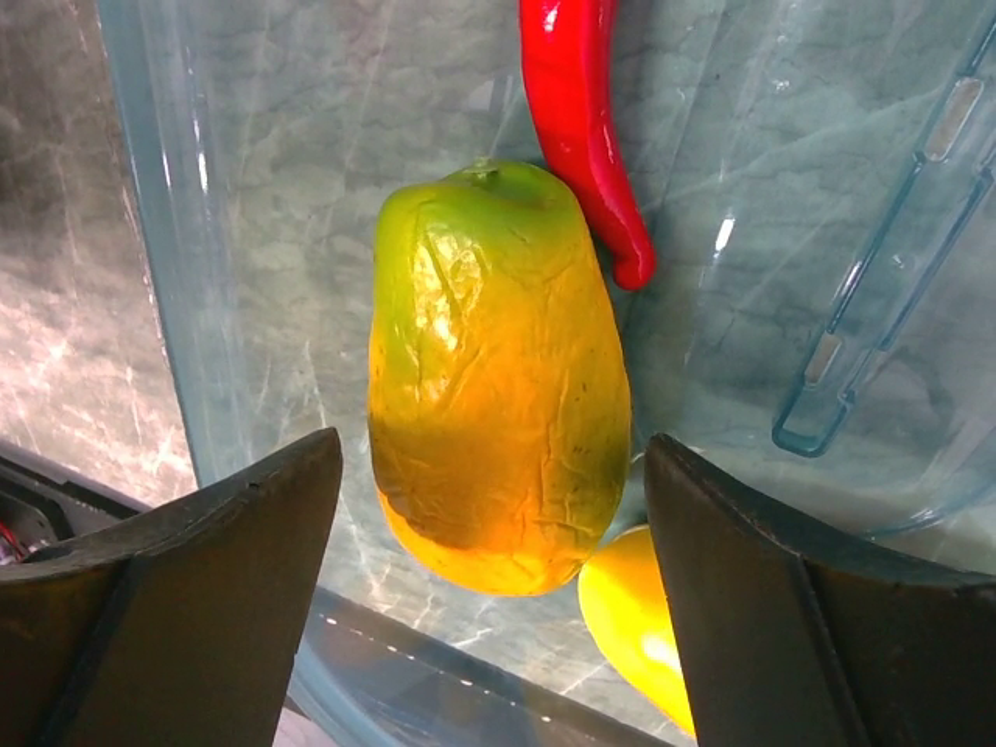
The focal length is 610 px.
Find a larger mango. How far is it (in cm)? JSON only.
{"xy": [500, 400], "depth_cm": 11.9}
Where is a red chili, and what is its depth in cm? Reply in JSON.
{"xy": [565, 31], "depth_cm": 11.5}
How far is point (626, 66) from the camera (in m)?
0.14
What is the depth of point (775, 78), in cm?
12.6
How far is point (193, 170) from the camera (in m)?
0.20
